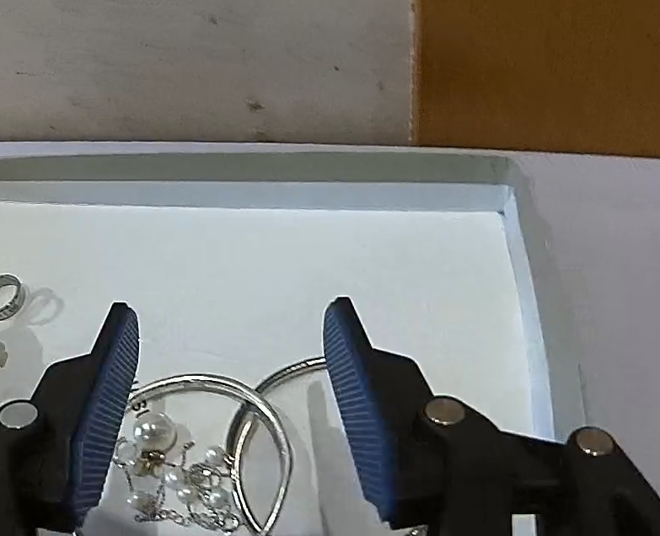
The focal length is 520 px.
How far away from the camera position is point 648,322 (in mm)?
179

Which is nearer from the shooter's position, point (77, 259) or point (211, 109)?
point (77, 259)

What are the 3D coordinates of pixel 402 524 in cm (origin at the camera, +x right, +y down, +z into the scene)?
(1.3, 4.0, 7.5)

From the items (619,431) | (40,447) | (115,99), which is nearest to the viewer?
(40,447)

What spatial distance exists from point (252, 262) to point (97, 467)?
0.134 metres

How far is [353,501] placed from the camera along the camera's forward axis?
146 mm

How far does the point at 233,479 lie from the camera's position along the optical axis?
0.492ft

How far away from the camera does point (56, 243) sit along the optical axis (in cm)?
21.6

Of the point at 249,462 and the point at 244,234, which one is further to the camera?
the point at 244,234

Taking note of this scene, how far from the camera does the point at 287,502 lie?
0.146 m

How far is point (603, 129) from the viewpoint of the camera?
9.03 inches

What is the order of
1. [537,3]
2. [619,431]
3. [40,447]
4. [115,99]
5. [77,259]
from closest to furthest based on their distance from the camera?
[40,447] → [619,431] → [537,3] → [77,259] → [115,99]

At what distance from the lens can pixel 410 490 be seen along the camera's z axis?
0.241ft

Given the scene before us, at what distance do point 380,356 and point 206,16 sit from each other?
19.6 centimetres

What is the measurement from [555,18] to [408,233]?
0.113m

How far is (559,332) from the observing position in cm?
15.5

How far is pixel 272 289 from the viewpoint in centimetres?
19.8

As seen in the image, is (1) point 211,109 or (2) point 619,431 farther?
(1) point 211,109

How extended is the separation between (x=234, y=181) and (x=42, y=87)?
15.6 centimetres

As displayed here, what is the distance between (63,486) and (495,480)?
0.205ft

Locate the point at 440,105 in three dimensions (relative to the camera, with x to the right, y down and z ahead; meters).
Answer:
(0.054, -0.074, 0.234)

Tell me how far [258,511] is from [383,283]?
94mm

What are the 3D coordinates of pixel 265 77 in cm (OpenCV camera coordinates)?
(-3.1, -9.7, 25.0)
